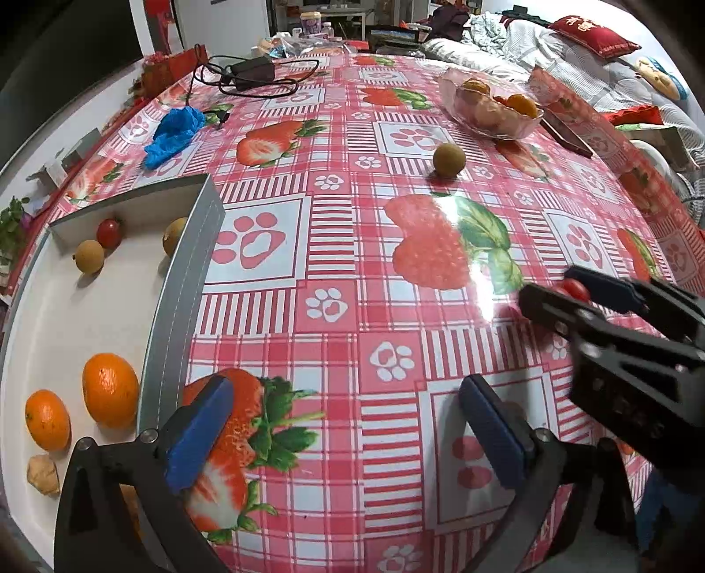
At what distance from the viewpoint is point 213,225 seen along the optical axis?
147 millimetres

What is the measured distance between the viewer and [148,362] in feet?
0.274

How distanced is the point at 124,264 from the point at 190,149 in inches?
6.05

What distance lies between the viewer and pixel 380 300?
132mm

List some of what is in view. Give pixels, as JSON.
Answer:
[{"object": "tomato", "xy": [109, 233]}, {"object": "small beige knobbly fruit", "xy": [43, 475]}, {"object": "small brown round fruit", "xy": [89, 256]}]

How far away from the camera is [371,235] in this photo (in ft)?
0.499

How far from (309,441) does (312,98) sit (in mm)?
341

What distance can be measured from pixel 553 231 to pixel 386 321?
0.517ft

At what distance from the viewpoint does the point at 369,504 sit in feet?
0.288

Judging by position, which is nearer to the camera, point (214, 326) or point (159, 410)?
point (159, 410)

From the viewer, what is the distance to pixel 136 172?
0.697 feet

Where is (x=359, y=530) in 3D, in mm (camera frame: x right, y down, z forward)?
(6, 94, 82)

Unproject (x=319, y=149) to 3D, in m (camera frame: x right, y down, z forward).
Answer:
(-0.021, -0.125, 0.197)

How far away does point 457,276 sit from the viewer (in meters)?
0.139

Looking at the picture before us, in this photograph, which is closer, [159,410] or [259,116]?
[159,410]

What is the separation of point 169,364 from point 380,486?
10.4 centimetres

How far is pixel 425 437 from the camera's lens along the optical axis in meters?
0.101

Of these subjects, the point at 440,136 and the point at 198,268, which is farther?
the point at 440,136
